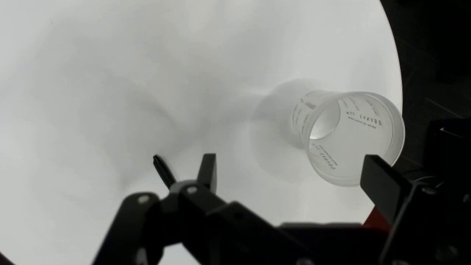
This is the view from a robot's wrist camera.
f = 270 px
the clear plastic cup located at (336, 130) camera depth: 0.365 m.
